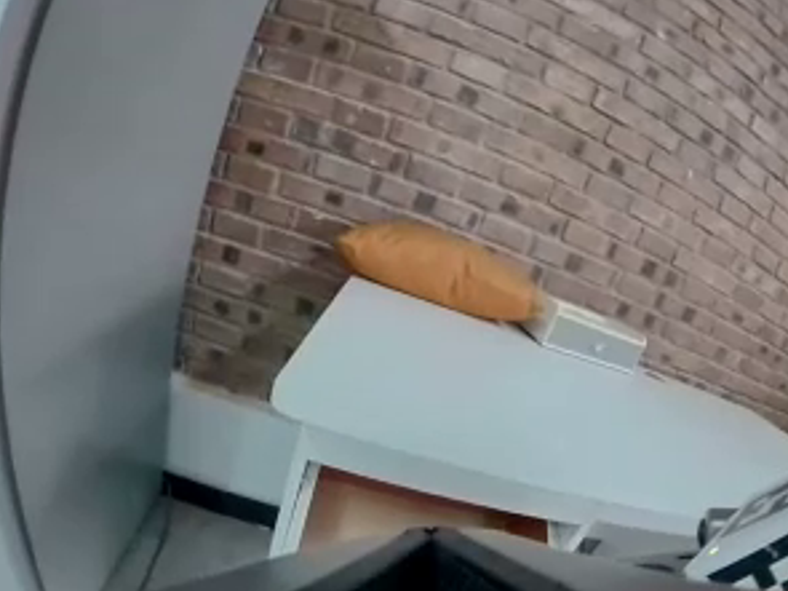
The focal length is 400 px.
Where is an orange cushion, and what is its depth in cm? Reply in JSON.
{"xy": [415, 258], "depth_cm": 68.5}
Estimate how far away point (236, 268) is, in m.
0.817
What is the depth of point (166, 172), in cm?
53.6
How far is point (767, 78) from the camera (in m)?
0.782
